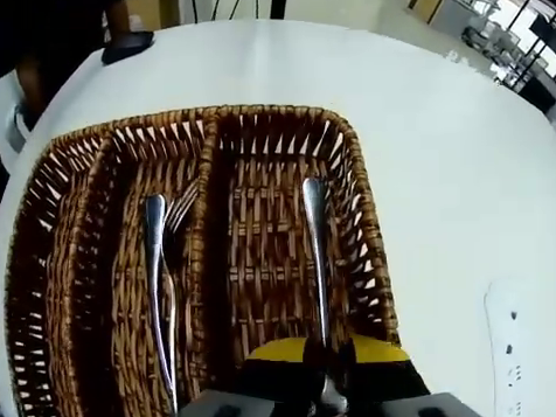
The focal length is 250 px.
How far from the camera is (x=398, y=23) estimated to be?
264.7cm

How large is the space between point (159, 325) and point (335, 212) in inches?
5.32

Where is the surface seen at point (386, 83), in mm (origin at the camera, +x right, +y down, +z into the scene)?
(126, -160, 258)

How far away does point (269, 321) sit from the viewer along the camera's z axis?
0.428ft

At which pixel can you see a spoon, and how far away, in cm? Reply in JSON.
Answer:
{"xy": [317, 261], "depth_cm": 14.2}

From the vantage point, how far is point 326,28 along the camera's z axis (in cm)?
33.0

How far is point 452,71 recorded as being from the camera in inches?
12.44

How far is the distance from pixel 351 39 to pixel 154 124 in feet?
1.10

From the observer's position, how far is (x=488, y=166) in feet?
0.69

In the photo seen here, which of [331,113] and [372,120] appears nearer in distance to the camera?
[331,113]

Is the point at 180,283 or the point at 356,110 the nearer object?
the point at 180,283

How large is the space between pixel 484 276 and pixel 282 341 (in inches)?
7.18

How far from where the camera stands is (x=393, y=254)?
16.0 cm

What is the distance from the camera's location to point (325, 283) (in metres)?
0.14

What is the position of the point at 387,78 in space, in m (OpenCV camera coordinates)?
(0.132, -0.172, 0.264)

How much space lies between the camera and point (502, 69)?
258.4 cm

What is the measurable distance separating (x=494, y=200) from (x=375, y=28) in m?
3.30

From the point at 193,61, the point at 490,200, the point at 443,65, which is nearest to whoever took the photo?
the point at 490,200
